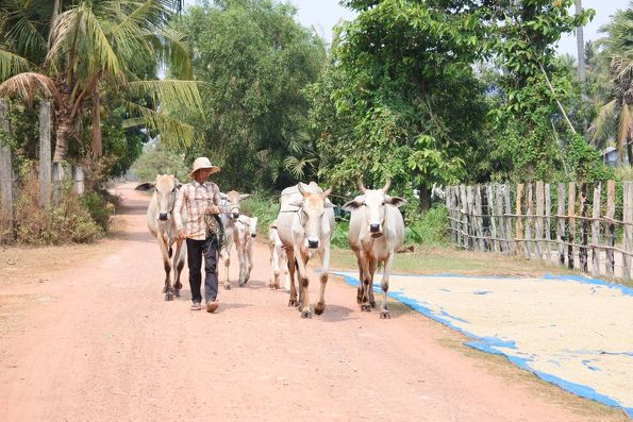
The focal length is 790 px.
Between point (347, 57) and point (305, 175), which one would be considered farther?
point (305, 175)

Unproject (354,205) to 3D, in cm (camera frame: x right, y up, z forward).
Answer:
(50, 7, 1024)

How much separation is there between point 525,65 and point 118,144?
47.0ft

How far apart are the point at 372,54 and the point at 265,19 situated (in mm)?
12079

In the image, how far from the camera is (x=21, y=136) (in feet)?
79.1

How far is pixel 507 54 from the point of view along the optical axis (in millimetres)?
21949

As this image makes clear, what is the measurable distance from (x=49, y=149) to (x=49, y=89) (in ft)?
5.06

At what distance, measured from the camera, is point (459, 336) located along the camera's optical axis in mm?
8827

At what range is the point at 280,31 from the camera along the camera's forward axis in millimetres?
34943

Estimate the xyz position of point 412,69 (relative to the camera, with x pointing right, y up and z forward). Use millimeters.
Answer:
(2941, 4346, 24136)

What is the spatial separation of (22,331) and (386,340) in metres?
3.94

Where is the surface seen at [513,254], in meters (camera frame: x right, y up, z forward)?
(4.82, -1.07, 19.22)

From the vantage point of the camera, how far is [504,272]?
15.6 meters

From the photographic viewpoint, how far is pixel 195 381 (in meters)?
6.39

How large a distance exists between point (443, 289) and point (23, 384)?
753cm

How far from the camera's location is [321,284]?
9594mm

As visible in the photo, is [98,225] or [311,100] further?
[311,100]

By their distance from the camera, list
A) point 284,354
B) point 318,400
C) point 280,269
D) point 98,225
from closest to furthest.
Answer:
point 318,400 < point 284,354 < point 280,269 < point 98,225

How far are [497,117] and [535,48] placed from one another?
2.16 m

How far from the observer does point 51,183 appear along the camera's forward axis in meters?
20.6

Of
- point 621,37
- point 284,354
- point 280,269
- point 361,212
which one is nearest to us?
point 284,354

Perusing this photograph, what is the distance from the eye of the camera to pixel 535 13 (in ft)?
72.4

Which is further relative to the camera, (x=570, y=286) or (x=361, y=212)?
(x=570, y=286)
